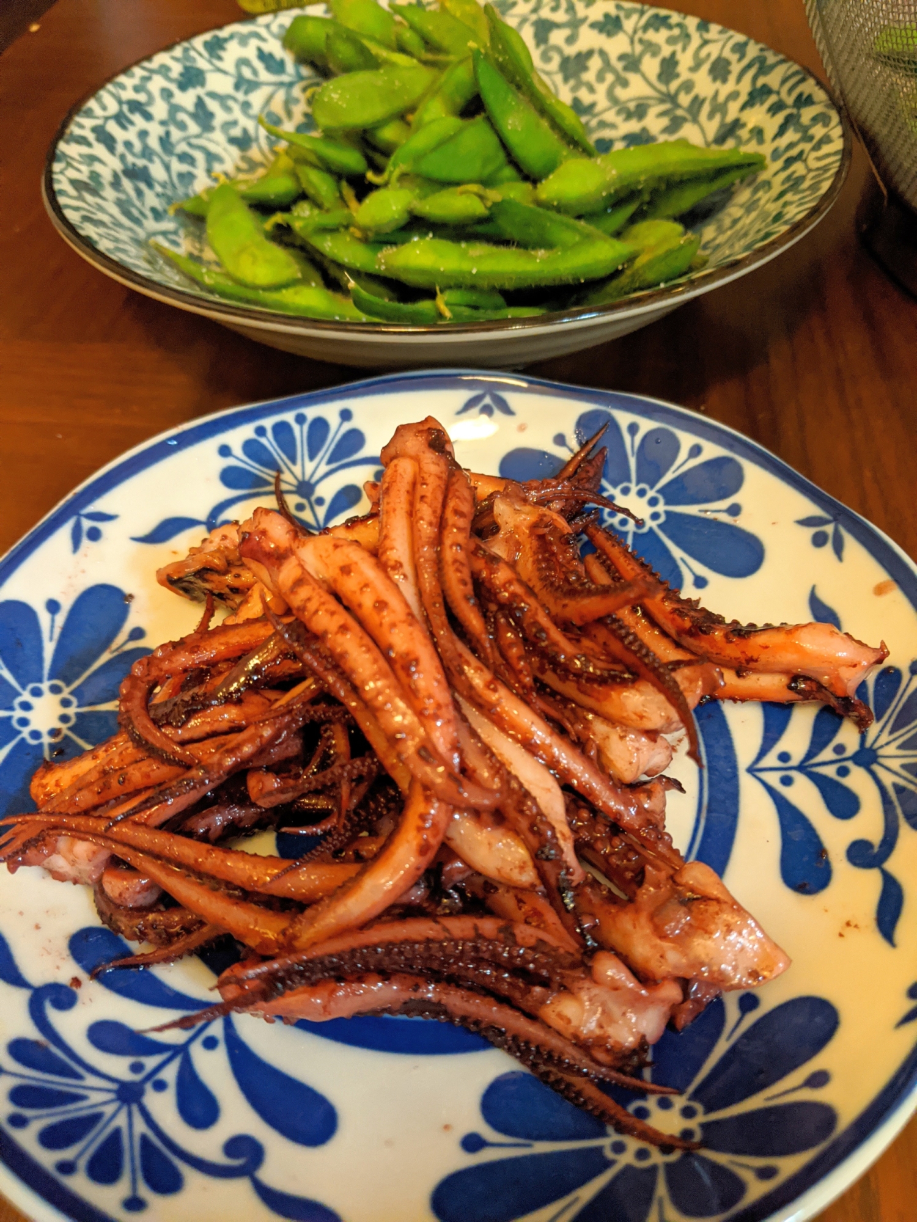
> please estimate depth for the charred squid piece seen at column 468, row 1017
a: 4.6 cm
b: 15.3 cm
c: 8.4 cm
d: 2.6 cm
b: 15.3 cm
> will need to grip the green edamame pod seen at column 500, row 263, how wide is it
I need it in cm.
1.1 cm
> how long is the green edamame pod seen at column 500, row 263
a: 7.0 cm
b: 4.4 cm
a: 7.0 cm
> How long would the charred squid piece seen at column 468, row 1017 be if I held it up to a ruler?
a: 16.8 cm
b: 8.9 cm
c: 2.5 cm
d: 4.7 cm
b: 8.9 cm
